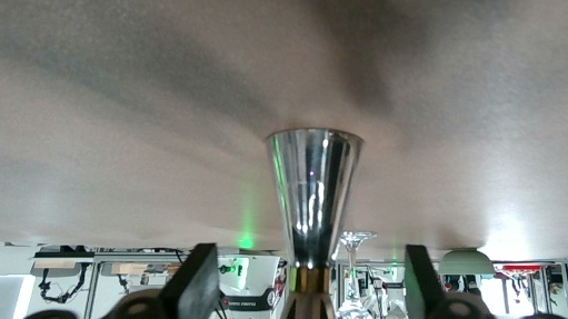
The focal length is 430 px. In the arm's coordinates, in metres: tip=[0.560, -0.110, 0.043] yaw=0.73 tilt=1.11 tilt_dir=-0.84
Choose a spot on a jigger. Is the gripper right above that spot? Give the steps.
Jigger: at (315, 160)
Where the gripper would land: (311, 150)
Offset right in the picture ≈ 0.003 m
Offset up in the picture ≈ 0.021 m (measured in the arm's xy plane; from this camera angle, the point appears below the landing spot)
Picture right, in the arm's axes = (cos(yaw), sin(yaw)) = (cos(0.73), sin(0.73)) = (0.745, 0.667)
Picture up, in the arm's axes = (-sin(yaw), cos(yaw)) = (-0.667, 0.745)
Move = offset right × picture right + offset up × picture up = 0.003 × (0.745, 0.667) + 0.021 × (-0.667, 0.745) = (-0.012, 0.018) m
Target = tip + move = (0.560, -0.110) + (-0.012, 0.018) = (0.548, -0.092) m
Length of the move = √((-0.012)² + 0.018²) = 0.022 m
Lined up (within 0.02 m)? 0.022 ≥ 0.02, so no
